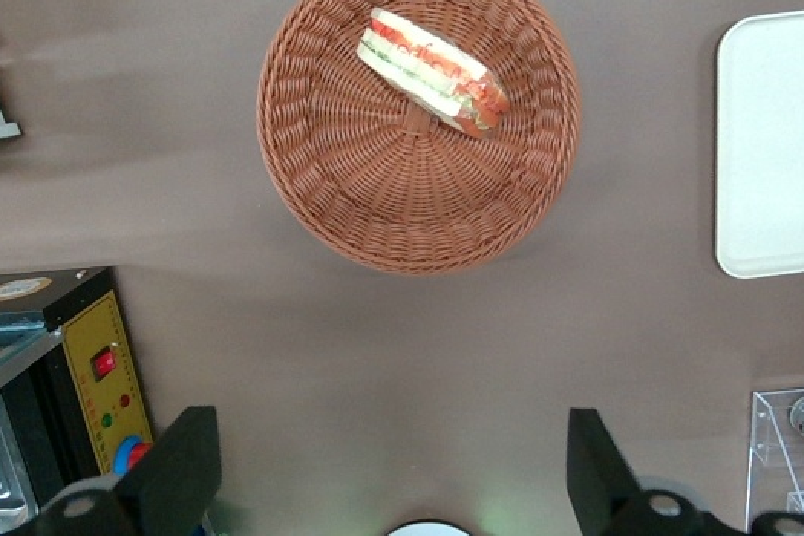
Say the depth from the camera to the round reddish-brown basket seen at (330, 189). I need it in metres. 0.59 metres.
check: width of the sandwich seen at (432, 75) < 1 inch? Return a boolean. False
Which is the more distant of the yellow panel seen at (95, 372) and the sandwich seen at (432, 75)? The yellow panel.
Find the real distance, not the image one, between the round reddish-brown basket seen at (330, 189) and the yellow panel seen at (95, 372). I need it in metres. 0.30 metres.
